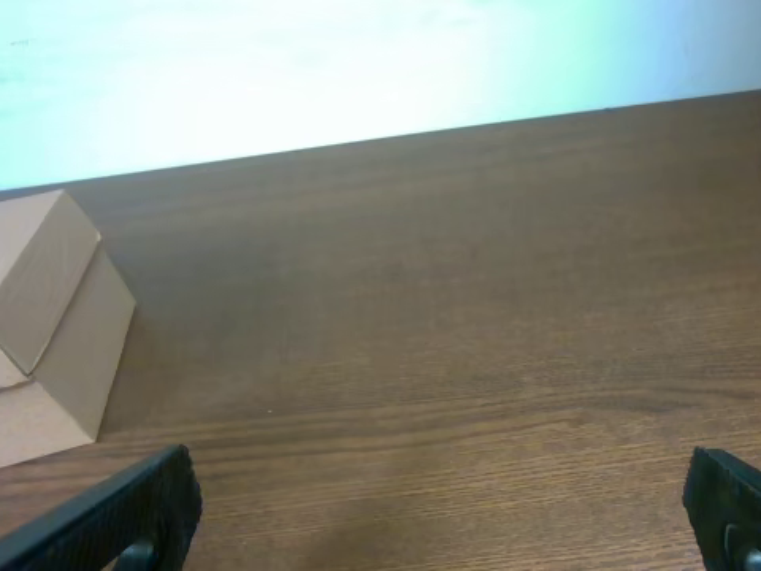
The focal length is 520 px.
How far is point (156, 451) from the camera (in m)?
0.291
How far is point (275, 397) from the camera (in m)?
0.314
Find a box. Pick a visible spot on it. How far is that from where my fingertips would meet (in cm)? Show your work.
Where the fingertips would meet: pixel (444, 472), depth ≈ 9.5 cm
Box: pixel (35, 294), depth ≈ 27.8 cm
Forward = object depth − fingertip depth = 27.8 − 9.5 = 18.3 cm
Right of the fingertips ≈ -22.4 cm
Down from the fingertips ≈ -2.9 cm
Total distance = √(forward² + right² + down²) = √(18.3² + (-22.4)² + (-2.9)²) = 29.1 cm
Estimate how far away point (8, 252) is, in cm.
27.8
